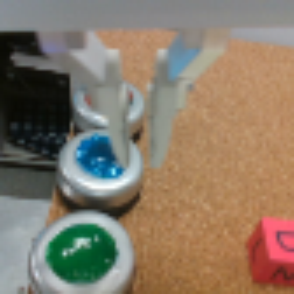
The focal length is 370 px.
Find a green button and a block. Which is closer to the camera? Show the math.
Green button: at (85, 253), depth: about 22.4 cm
Block: at (271, 246), depth: about 26.1 cm
Compare the depths: 22.4 < 26.1
Closer to the camera: green button
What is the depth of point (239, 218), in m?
0.317
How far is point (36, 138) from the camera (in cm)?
168.7
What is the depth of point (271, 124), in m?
0.409
